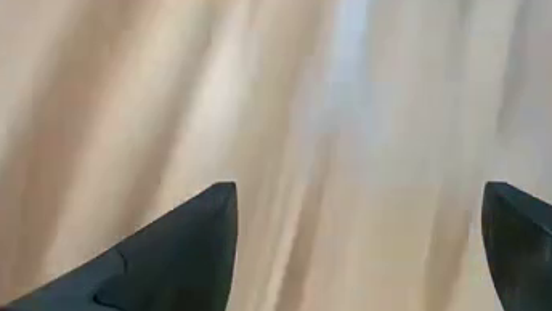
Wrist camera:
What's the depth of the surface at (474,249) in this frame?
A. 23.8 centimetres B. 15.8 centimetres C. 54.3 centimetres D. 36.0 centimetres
D
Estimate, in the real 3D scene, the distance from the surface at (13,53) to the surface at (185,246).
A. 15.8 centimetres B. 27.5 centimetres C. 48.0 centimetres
B
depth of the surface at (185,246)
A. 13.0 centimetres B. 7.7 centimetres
B
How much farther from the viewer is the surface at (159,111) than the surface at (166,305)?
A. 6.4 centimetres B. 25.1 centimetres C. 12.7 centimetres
B
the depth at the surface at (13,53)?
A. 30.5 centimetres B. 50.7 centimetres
A
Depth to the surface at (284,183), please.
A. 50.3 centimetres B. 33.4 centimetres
B
